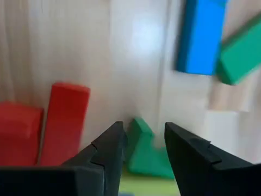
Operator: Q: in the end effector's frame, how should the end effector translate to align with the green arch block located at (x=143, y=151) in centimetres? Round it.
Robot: left: 0 cm; down: 2 cm
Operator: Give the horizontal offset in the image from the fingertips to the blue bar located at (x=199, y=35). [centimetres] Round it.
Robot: right: 4 cm
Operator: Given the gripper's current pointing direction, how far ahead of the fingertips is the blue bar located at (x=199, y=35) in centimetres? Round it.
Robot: 3 cm
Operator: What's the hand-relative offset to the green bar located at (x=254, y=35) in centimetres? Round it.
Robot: right: 8 cm; up: 5 cm; forward: 4 cm
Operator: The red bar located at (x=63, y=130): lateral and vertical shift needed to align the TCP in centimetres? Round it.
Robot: left: 5 cm; down: 1 cm
